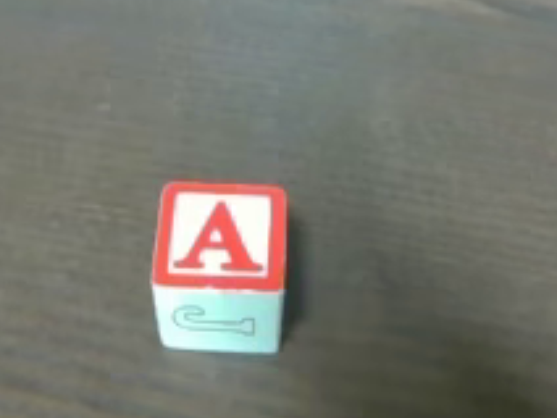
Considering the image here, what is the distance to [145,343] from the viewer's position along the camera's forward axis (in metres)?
0.21

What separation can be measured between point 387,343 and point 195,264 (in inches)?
2.25

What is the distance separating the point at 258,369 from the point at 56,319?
0.05 meters

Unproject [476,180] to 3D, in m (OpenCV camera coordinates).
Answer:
(0.058, -0.008, 0.251)

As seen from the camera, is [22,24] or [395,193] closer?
[395,193]

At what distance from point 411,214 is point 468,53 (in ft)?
0.23

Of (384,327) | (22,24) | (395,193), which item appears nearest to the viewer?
(384,327)

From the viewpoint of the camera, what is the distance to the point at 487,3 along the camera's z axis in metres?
0.30

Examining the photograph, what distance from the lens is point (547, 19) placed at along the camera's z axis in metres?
0.29

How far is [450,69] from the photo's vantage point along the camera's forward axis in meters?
0.28

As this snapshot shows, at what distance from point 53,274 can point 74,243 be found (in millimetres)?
11

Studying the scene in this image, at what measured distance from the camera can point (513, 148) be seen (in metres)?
0.26

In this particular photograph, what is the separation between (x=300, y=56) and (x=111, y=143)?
0.07 m

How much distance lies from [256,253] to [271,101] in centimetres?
8.3

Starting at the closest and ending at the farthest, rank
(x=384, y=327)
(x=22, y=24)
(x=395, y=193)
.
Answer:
(x=384, y=327) < (x=395, y=193) < (x=22, y=24)

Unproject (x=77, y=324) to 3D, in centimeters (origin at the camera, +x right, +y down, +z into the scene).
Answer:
(-5.1, 3.0, 21.8)

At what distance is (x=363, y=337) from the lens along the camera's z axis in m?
0.22

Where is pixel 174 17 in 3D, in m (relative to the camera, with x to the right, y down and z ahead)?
(-0.034, -0.063, 0.287)

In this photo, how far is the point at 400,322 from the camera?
8.73 inches

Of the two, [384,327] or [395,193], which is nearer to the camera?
[384,327]

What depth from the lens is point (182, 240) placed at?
7.74 inches

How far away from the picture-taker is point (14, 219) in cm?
23.7

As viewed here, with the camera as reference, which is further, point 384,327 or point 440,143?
point 440,143
